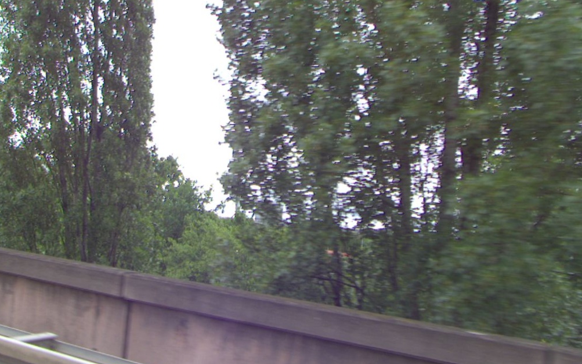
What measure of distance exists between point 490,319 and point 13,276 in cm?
424

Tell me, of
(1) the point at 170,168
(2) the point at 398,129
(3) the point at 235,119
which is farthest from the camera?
(1) the point at 170,168

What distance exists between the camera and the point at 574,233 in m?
3.81

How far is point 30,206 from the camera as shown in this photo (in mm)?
12659

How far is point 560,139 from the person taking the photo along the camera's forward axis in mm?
4529

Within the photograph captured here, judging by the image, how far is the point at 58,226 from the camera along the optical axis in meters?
13.0

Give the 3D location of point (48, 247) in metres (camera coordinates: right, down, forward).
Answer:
(-6.93, 1.76, 15.51)

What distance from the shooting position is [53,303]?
4846 mm

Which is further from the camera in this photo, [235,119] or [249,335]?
[235,119]

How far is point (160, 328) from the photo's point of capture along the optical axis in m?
4.39

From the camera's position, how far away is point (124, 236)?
14091mm

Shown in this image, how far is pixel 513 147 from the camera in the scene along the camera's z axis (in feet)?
15.1

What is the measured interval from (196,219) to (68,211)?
66.1 ft

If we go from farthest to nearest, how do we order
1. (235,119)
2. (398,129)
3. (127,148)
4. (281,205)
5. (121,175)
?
(127,148) > (121,175) > (281,205) > (235,119) > (398,129)

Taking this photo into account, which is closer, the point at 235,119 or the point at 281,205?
the point at 235,119

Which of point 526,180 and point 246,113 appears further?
point 246,113

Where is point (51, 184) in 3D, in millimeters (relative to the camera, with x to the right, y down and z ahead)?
(-6942, 19, 15934)

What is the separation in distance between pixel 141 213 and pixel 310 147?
9.75 metres

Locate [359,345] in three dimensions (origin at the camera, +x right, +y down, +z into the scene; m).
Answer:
(0.44, 1.02, 3.74)

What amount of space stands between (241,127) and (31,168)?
9130 mm

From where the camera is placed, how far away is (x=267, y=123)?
6.45 metres

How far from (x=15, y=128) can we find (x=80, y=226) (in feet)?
9.62

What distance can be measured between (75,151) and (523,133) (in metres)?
11.4
